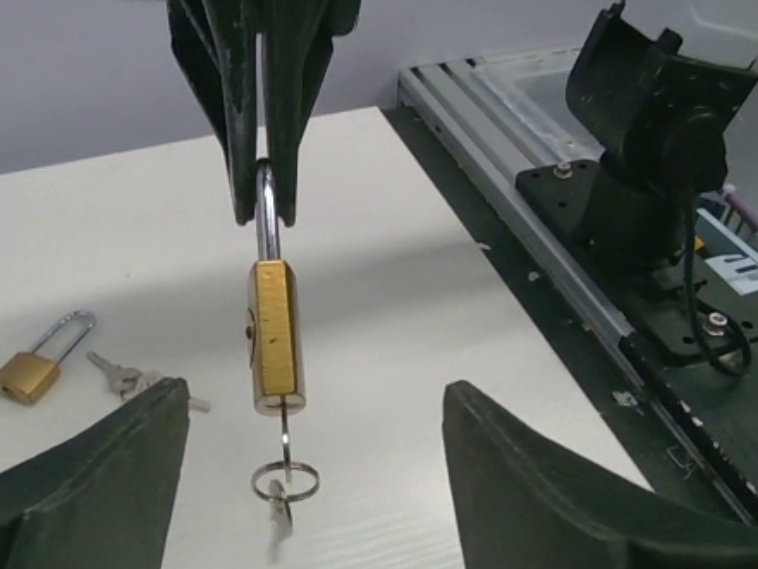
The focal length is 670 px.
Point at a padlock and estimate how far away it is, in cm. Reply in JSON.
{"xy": [28, 375], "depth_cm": 38.2}
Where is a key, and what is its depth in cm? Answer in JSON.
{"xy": [124, 380], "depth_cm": 38.9}
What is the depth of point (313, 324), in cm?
42.0
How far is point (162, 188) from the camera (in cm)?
53.6
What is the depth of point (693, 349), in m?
0.378
